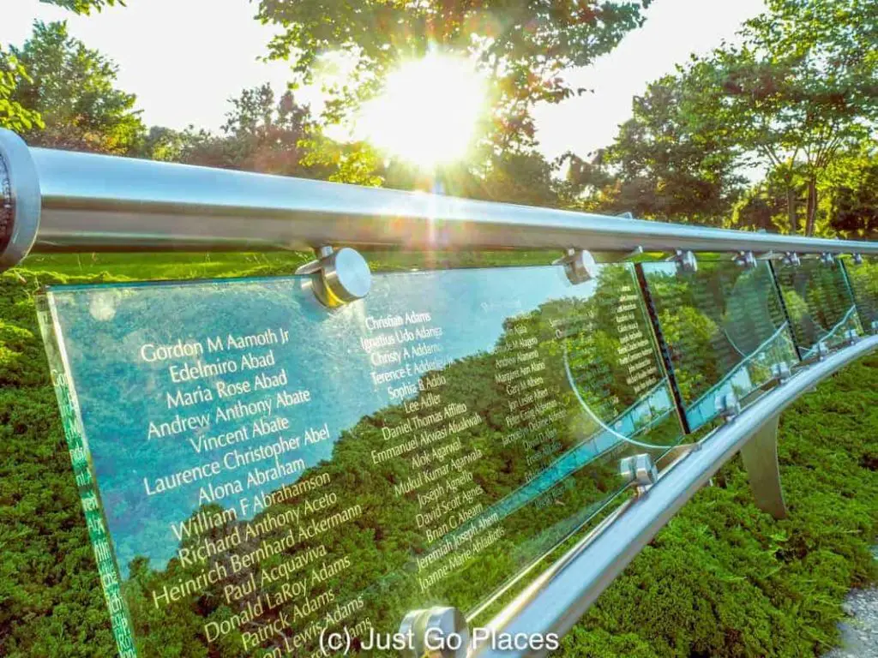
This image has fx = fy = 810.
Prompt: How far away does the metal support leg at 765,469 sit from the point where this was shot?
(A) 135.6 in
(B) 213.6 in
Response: A

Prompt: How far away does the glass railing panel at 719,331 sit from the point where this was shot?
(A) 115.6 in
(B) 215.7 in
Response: A

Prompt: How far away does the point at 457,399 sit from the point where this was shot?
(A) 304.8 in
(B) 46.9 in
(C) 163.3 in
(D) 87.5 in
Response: D

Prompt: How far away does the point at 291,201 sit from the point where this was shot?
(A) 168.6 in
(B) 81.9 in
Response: B

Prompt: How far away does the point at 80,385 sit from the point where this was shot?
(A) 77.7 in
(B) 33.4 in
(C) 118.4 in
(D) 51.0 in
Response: A

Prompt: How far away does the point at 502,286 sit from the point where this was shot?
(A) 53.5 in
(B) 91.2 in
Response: B

